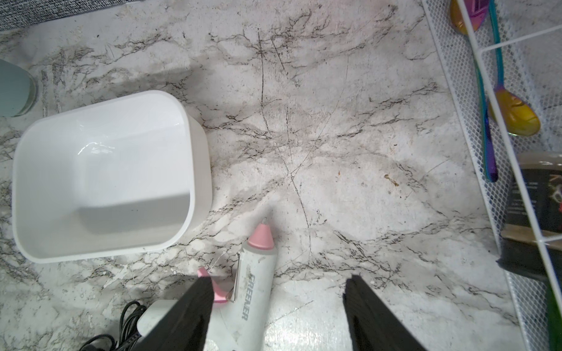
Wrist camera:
Can you tell how far point (242, 167) is from the camera?
=> Around 274 mm
Looking at this photo, what's the depth of point (423, 140)?
=> Around 240 mm
Compute the depth of point (508, 87) in camera coordinates.
=> Around 229 mm
quick check: point (521, 44) or point (138, 11) closer to cam?
=> Point (521, 44)
Quick one: depth of point (104, 205)?
=> Around 304 mm
